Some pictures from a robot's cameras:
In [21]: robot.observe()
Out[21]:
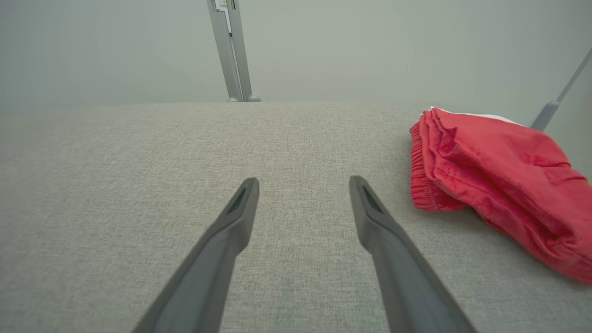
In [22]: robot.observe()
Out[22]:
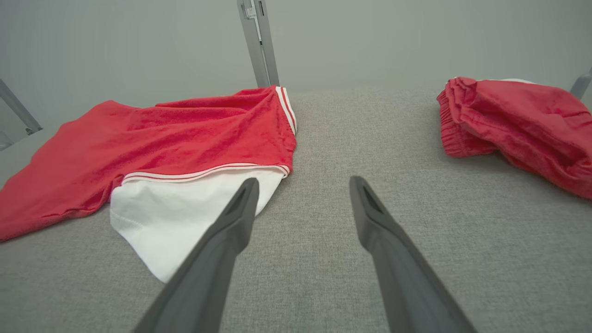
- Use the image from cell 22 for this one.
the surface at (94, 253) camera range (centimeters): 20
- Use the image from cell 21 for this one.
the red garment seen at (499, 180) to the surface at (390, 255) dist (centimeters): 14
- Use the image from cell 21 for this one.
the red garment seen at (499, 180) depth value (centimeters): 15
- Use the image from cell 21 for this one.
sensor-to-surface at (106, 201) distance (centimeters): 21
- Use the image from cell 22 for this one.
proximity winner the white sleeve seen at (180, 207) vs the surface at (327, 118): white sleeve seen at (180, 207)
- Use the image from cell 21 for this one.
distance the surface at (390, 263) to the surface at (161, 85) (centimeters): 81
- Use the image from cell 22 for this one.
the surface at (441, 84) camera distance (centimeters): 38
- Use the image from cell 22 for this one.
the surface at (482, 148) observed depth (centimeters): 20
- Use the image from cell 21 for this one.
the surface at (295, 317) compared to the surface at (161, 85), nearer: surface at (295, 317)
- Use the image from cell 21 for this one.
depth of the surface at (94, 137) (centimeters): 30
